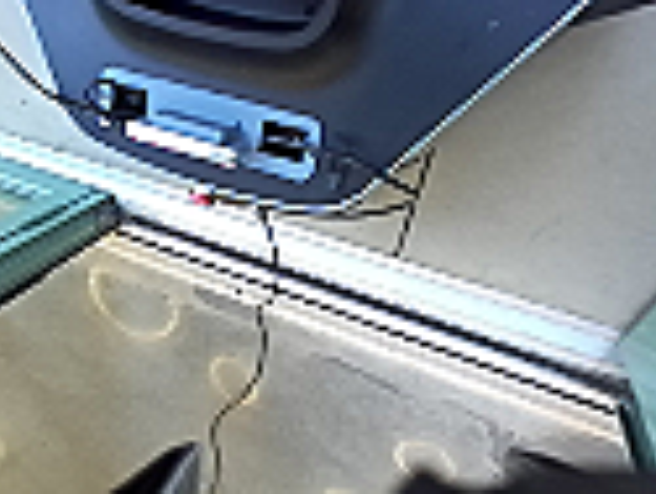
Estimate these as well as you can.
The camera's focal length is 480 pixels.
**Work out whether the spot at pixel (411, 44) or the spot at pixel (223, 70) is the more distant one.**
The spot at pixel (223, 70)

